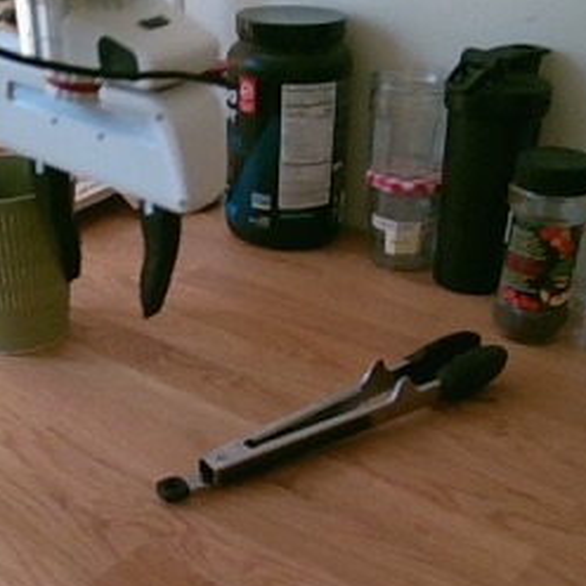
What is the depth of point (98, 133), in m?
0.61
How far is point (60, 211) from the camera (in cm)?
69.0
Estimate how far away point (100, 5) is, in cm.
55.3
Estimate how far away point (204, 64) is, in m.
0.57
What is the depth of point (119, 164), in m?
0.61
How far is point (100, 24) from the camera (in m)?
0.55
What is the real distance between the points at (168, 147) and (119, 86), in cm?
4.7
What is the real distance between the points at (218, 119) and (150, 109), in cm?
4.3
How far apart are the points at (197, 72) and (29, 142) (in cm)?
15.7
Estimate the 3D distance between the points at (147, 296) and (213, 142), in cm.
12.8
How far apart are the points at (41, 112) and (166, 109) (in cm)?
12.8
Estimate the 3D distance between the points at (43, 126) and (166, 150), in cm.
11.7
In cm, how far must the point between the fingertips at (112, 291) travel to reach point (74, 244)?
4.8
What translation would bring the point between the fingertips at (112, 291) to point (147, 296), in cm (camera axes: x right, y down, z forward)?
3.0, 0.8, -4.3
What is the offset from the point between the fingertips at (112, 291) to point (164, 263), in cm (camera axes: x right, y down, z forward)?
4.2, -1.4, -5.0
